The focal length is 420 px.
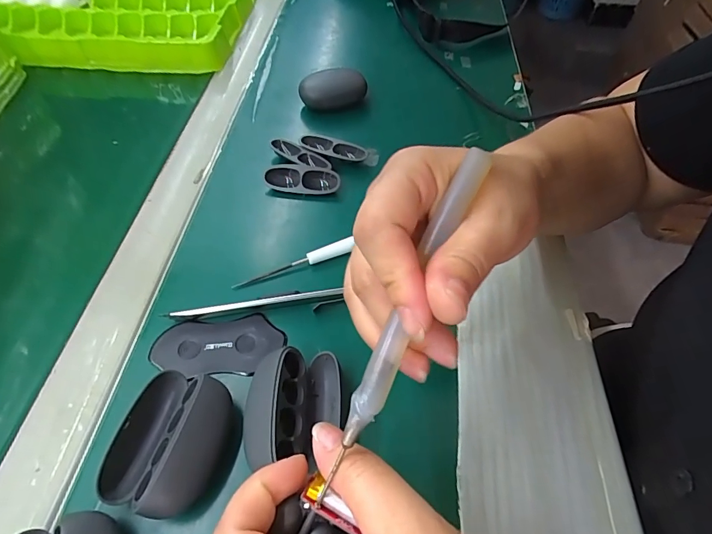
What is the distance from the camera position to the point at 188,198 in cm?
34.2

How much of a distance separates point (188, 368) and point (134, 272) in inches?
3.52

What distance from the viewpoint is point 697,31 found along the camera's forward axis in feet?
4.178

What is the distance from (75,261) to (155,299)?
21.5cm

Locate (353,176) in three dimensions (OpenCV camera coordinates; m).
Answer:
(-0.002, -0.079, 0.365)

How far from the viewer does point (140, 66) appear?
1.449 feet

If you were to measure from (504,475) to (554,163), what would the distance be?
172 mm

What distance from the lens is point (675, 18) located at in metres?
1.408

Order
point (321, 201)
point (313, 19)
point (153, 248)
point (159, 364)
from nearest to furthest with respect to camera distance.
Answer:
1. point (159, 364)
2. point (153, 248)
3. point (321, 201)
4. point (313, 19)

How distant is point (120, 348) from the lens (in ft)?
0.867

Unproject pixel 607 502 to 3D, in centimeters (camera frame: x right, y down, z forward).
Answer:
(13.4, 12.5, 22.0)

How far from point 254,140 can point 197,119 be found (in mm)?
64

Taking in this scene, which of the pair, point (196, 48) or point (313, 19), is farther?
point (313, 19)

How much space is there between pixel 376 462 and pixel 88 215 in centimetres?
45.0

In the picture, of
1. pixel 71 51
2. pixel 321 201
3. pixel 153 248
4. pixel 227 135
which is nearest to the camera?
pixel 153 248

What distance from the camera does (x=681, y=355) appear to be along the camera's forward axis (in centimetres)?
20.7

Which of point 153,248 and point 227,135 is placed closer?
point 153,248

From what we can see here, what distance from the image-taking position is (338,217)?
0.359m

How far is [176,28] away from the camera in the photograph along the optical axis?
488 mm

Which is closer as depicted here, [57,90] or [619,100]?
[619,100]

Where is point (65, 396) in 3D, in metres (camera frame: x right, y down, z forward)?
(-0.173, 0.077, 0.246)

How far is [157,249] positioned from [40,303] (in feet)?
0.588

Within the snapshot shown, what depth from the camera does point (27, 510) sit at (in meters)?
0.211
